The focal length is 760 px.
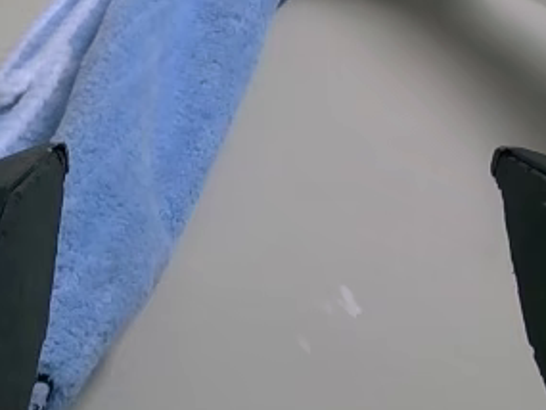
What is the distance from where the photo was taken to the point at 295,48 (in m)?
0.38

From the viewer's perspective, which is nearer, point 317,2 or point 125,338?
point 125,338

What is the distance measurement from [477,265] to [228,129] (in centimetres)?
11.8

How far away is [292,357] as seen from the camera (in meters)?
0.26

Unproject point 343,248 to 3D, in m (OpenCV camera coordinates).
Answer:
(0.027, 0.016, 0.300)

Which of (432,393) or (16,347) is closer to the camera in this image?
(16,347)

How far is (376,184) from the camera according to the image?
1.080 feet

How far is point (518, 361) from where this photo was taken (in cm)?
28.4

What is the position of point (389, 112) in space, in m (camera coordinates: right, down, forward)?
(0.056, -0.045, 0.366)

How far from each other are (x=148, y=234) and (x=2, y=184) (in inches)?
6.54

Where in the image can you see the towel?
(136, 52)

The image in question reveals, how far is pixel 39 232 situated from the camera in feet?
0.35

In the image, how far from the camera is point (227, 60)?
1.152 ft

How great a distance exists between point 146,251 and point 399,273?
3.92 inches

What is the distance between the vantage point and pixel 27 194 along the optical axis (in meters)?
0.10

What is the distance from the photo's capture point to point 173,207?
28.8cm

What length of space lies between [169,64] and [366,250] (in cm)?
12.0
